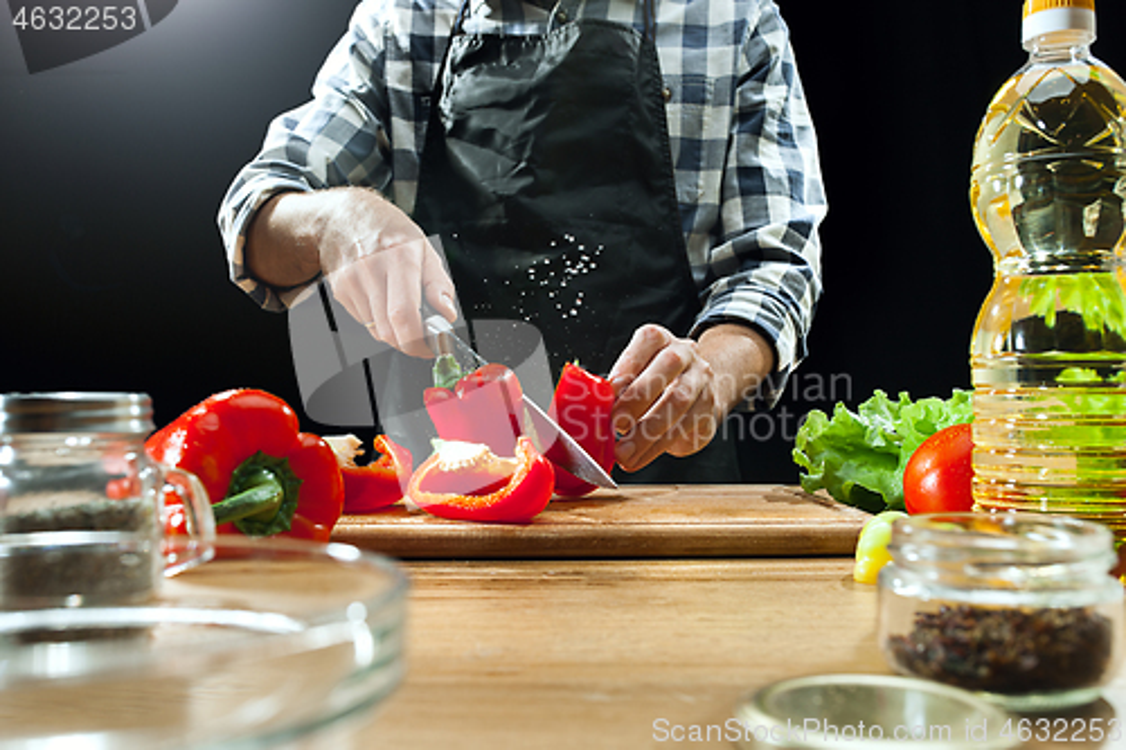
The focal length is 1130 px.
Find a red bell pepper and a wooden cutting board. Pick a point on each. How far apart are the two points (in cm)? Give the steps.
Red bell pepper: pixel (255, 465), depth ≈ 64.8 cm
Wooden cutting board: pixel (627, 525), depth ≈ 66.9 cm
Difference in the image plane ≈ 21.7 cm
Depth difference = 66.9 − 64.8 = 2.1 cm
Total distance = √(difference in the image plane² + depth difference²) = √(21.7² + 2.1²) = 21.8 cm
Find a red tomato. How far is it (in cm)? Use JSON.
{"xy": [940, 474], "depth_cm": 65.9}
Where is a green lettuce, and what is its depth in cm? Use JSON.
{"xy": [872, 447], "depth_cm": 77.7}
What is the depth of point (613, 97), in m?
1.090
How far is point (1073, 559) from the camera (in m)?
0.410
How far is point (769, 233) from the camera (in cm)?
108.2
